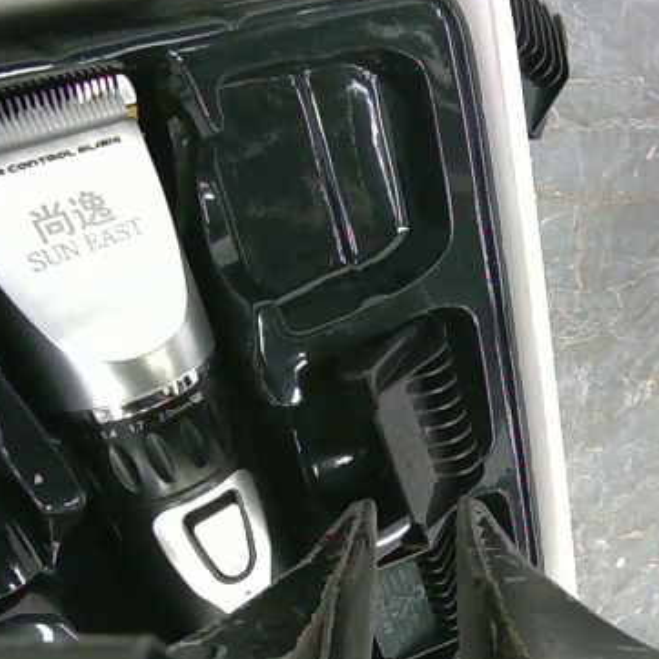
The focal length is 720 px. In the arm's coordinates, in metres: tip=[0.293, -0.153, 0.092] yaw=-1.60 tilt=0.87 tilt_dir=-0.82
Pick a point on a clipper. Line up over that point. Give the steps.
Clipper: at (31, 186)
Going straight down, the gripper lands at: (316, 466)
Error right in the image ~ -0.053 m
Error up in the image ~ 0.065 m
Image right, in the arm's axes = (cos(yaw), sin(yaw)) = (cos(-1.60), sin(-1.60)) = (-0.029, -1.000)
Image up, in the arm's axes = (-sin(yaw), cos(yaw)) = (1.000, -0.029)
Move = error right * image right + error up * image up = -0.053 * (-0.029, -1.000) + 0.065 * (1.000, -0.029) = (0.067, 0.051) m
New position = tip + move = (0.293, -0.153) + (0.067, 0.051) = (0.360, -0.102) m
Distance to move = sqrt(0.067**2 + 0.051**2) = 0.084 m
Already lined up (within 0.02 m)? 0.084 >= 0.02, so no
